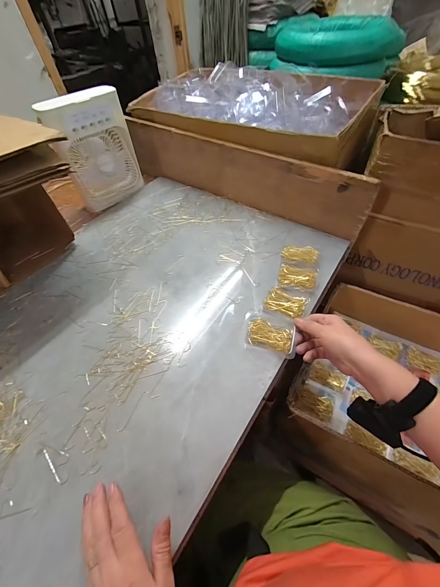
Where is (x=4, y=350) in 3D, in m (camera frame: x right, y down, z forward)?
(-0.394, 0.103, 0.469)

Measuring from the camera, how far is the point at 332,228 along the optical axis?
612 mm

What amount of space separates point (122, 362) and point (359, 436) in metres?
0.459

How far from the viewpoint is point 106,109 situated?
0.630 m

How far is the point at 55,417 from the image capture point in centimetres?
39.0

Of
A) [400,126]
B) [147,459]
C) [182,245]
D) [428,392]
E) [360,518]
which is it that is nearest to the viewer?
[428,392]

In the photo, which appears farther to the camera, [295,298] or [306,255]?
[306,255]

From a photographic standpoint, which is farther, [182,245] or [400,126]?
[400,126]

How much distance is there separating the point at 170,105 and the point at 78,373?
2.649 feet

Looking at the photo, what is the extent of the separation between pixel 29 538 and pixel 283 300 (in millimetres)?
478

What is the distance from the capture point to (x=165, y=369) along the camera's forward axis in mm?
423

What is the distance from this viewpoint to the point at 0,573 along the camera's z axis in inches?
11.41

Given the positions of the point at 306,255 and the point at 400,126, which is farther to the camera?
the point at 400,126

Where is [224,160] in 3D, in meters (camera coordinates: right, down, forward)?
(0.010, -0.335, 0.646)

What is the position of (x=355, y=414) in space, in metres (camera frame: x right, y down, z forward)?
(0.203, 0.181, 0.384)

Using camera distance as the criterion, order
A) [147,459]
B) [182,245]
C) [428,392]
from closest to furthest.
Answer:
[428,392], [147,459], [182,245]

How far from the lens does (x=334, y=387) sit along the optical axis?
0.555 meters

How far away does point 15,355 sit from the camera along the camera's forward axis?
1.517 ft

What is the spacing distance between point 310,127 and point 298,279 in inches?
15.54

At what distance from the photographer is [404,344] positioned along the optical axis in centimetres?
60.1

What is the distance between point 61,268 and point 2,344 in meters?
0.193

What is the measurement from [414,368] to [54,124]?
98.7 cm

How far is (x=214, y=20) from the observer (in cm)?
118.3
